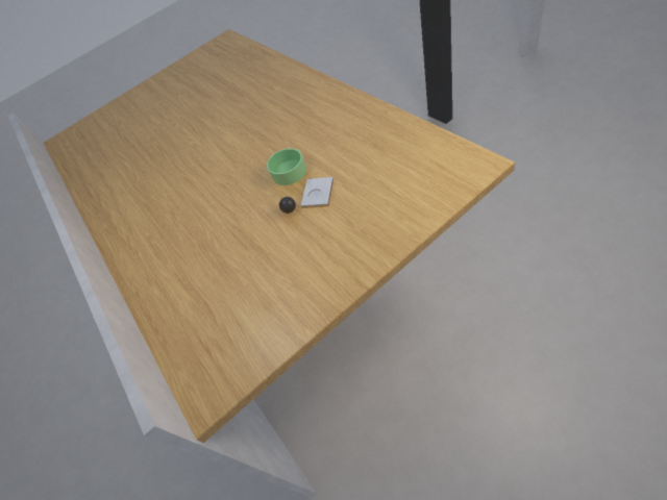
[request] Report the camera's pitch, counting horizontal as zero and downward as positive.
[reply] 51°.
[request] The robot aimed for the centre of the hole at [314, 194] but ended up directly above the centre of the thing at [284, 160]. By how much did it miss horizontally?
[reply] 13.8cm.
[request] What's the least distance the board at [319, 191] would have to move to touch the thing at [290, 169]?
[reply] 2.7cm.
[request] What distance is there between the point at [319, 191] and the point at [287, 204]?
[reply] 9.8cm.
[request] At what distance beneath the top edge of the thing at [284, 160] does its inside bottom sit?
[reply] 3.9cm.
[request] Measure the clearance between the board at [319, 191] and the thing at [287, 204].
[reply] 1.2cm.
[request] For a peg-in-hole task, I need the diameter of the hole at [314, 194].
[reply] 3.6cm.
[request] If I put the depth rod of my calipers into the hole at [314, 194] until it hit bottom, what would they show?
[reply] 0.5cm.
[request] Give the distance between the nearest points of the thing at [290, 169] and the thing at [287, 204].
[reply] 7.3cm.
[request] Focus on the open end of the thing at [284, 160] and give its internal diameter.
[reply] 9.2cm.
